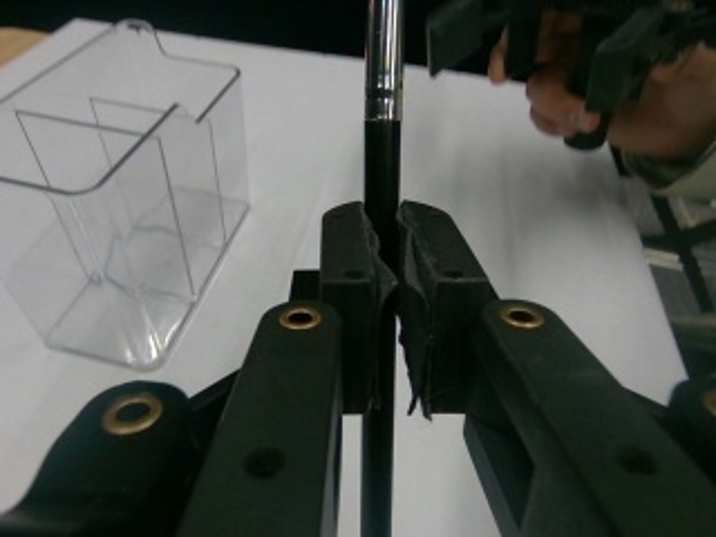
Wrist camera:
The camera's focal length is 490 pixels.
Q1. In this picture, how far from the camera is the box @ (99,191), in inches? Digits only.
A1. 5.8

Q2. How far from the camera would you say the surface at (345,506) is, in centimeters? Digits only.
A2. 18.7

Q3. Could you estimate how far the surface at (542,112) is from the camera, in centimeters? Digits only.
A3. 26.0

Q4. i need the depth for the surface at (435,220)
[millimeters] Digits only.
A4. 96

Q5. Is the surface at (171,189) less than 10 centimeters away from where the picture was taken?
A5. No.

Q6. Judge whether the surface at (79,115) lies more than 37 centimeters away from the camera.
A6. No.

